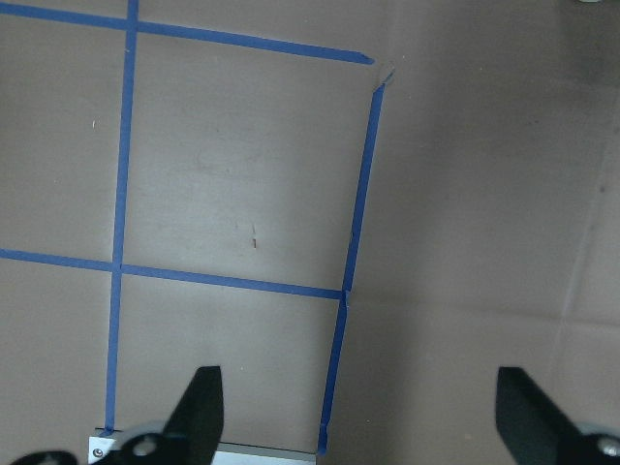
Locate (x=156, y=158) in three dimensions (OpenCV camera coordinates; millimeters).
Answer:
(-158, -71, 442)

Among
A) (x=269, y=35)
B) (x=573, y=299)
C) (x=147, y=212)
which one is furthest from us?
(x=573, y=299)

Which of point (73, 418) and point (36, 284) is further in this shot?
point (73, 418)

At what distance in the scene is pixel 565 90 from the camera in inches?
17.32

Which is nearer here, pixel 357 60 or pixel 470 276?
pixel 357 60

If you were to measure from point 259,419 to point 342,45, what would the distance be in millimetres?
402

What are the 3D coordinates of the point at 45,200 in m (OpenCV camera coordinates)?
(-0.270, -0.031, 0.448)

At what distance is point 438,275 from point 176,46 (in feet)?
1.121

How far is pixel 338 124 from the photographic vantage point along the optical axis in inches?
17.35

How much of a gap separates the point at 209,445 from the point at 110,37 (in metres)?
0.415

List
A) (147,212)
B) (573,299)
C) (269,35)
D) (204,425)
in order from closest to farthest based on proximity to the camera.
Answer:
(204,425), (269,35), (147,212), (573,299)

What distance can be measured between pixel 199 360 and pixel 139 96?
0.277 meters

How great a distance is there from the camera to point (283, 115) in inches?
17.22

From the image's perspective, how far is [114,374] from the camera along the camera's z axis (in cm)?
48.9

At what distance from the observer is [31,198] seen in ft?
1.467

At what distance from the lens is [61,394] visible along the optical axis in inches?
19.38

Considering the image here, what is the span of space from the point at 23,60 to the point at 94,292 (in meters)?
0.232

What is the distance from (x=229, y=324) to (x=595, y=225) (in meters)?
0.395

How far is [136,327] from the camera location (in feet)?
1.567

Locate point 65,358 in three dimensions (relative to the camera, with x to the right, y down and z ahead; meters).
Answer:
(-0.270, 0.137, 0.483)

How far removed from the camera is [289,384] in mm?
494

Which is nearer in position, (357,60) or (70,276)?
(357,60)

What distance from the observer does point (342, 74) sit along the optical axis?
0.431 m
